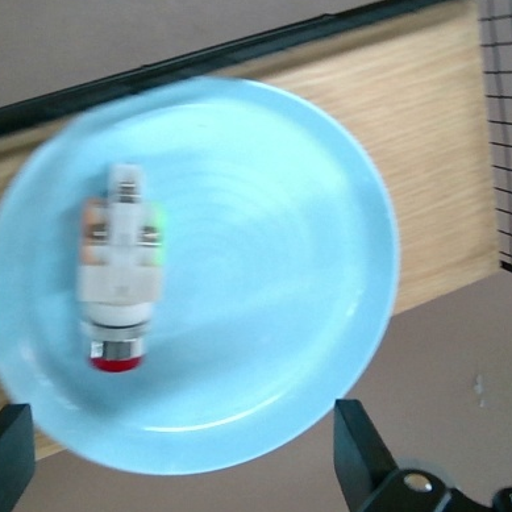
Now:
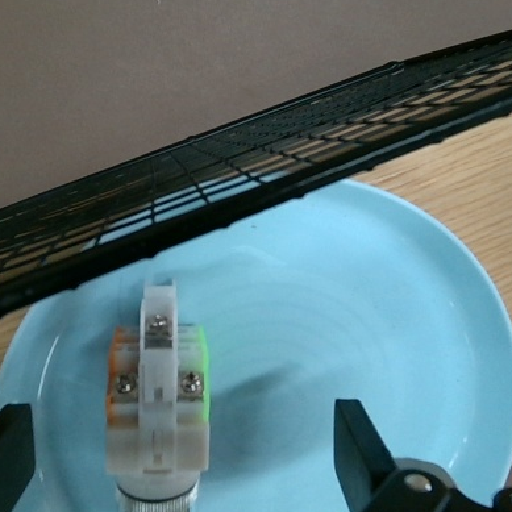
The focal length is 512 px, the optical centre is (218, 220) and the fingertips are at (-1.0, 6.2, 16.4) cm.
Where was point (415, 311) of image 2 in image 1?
[323, 204]
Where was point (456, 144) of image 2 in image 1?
[363, 72]
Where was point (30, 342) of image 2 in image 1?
[17, 205]
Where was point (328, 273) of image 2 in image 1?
[258, 168]
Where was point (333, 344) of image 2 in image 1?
[260, 225]
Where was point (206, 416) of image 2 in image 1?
[161, 262]
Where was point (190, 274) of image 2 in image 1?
[150, 159]
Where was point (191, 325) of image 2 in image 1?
[149, 201]
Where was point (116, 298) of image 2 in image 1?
[88, 176]
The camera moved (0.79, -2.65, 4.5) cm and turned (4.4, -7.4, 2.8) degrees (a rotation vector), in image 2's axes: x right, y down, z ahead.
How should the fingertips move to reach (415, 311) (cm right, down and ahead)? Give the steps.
Same point in image 1: (323, 204)
Lens distortion: small
Without the rotation = (323, 204) rotated by (-4.4, 7.4, -2.8) degrees = (394, 237)
Disparity in y = 237 − 311 = -74 px
Pixels from centre = 237 − 220 = 17 px
Depth = (focal length × move down − pixels from centre × move ahead) ÷ disparity = (512 × (-2.65) − 17 × 4.5) ÷ (-74) = (-1356.8 − 76.5) ÷ (-74) = -1433.3 ÷ (-74) = 19.4 cm
Right of the camera = (x − centre x) × depth ÷ focal length = (415 − 218) × 19.4 ÷ 512 = 7.5 cm
Down from the camera = (y − centre y) × depth ÷ focal length = (311 − 220) × 19.4 ÷ 512 = 3.4 cm
From the fingertips = (right, down, depth) − fingertips = (7.5, 3.4, 19.4) − (-1.0, 6.2, 16.4) = (8.5, -2.8, 3.0) cm
If I closed now, would that point be between the fingertips? no
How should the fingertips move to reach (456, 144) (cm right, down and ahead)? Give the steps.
Same point in image 1: (363, 72)
Lens distortion: small
Without the rotation = (363, 72) rotated by (-4.4, 7.4, -2.8) degrees = (427, 99)
Disparity in y = 99 − 144 = -45 px
Pixels from centre = 99 − 220 = -121 px
Depth = (focal length × move down − pixels from centre × move ahead) ÷ disparity = (512 × (-2.65) − (-121) × 4.5) ÷ (-45) = (-1356.8 − (-544.5)) ÷ (-45) = -812.3 ÷ (-45) = 18.1 cm
Right of the camera = (x − centre x) × depth ÷ focal length = (456 − 218) × 18.1 ÷ 512 = 8.4 cm
Down from the camera = (y − centre y) × depth ÷ focal length = (144 − 220) × 18.1 ÷ 512 = -2.7 cm
From the fingertips = (right, down, depth) − fingertips = (8.4, -2.7, 18.1) − (-1.0, 6.2, 16.4) = (9.4, -8.9, 1.7) cm
If I closed now, would that point be between the fingertips? no
